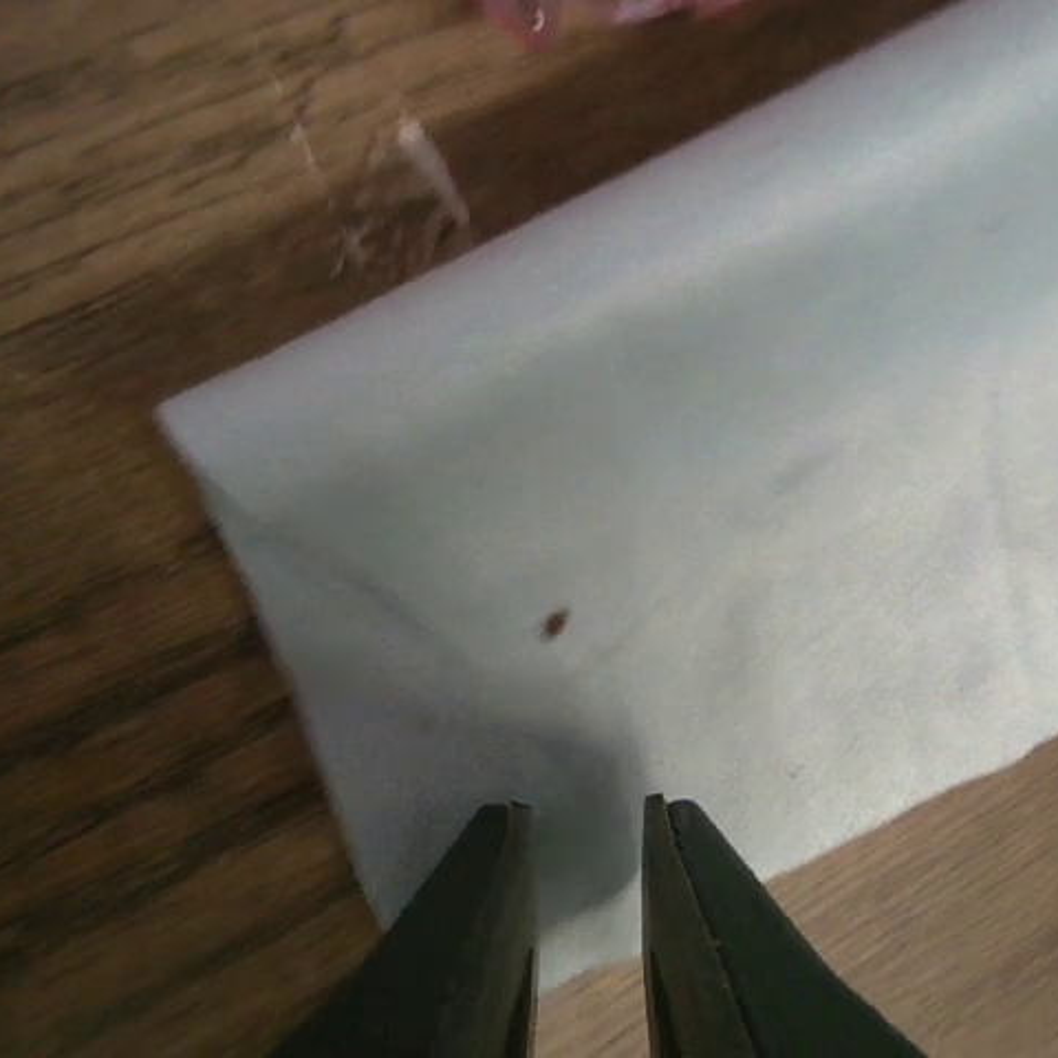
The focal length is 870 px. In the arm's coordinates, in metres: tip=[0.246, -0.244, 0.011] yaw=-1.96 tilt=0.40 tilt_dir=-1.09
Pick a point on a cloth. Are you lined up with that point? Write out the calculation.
Cloth: at (799, 474)
Going straight down, the gripper lands at: (579, 834)
Gap right in the image ≈ 0.027 m
Gap up in the image ≈ 0.040 m
Image right, in the arm's axes = (cos(yaw), sin(yaw)) = (cos(-1.96), sin(-1.96)) = (-0.379, -0.925)
Image up, in the arm's axes = (-sin(yaw), cos(yaw)) = (0.925, -0.379)
Move = gap right * image right + gap up * image up = 0.027 * (-0.379, -0.925) + 0.040 * (0.925, -0.379) = (0.027, -0.040) m
New position = tip + move = (0.246, -0.244) + (0.027, -0.040) = (0.273, -0.284) m
Distance to move = sqrt(0.027^2 + (-0.040)^2) = 0.048 m
Lined up (within 0.02 m)? 0.048 >= 0.02, so no
